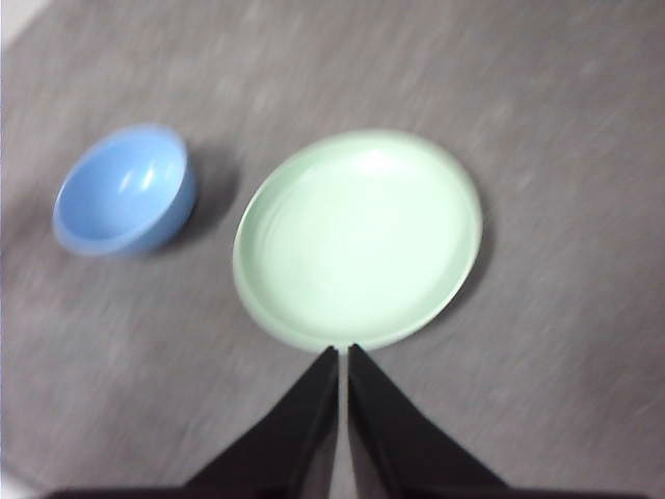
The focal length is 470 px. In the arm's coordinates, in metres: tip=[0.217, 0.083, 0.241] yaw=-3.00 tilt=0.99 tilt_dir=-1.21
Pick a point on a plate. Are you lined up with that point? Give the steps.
Plate: at (360, 237)
Going straight down, the gripper lands at: (446, 479)
Error right in the image ≈ -0.049 m
Error up in the image ≈ 0.184 m
Image right, in the arm's axes = (cos(yaw), sin(yaw)) = (cos(-3.00), sin(-3.00)) = (-0.990, -0.141)
Image up, in the arm's axes = (-sin(yaw), cos(yaw)) = (0.141, -0.990)
Move = error right × image right + error up × image up = -0.049 × (-0.990, -0.141) + 0.184 × (0.141, -0.990) = (0.074, -0.175) m
New position = tip + move = (0.217, 0.083) + (0.074, -0.175) = (0.291, -0.092) m
Distance to move = √(0.074² + (-0.175)²) = 0.190 m
Lined up (within 0.02 m)? 0.190 ≥ 0.02, so no
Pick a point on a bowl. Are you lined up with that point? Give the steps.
Bowl: at (126, 190)
Going straight down, the gripper lands at: (446, 479)
Error right in the image ≈ -0.285 m
Error up in the image ≈ 0.269 m
Image right, in the arm's axes = (cos(yaw), sin(yaw)) = (cos(-3.00), sin(-3.00)) = (-0.990, -0.141)
Image up, in the arm's axes = (-sin(yaw), cos(yaw)) = (0.141, -0.990)
Move = error right × image right + error up × image up = -0.285 × (-0.990, -0.141) + 0.269 × (0.141, -0.990) = (0.320, -0.226) m
New position = tip + move = (0.217, 0.083) + (0.320, -0.226) = (0.537, -0.143) m
Distance to move = √(0.320² + (-0.226)²) = 0.392 m
Lined up (within 0.02 m)? 0.392 ≥ 0.02, so no
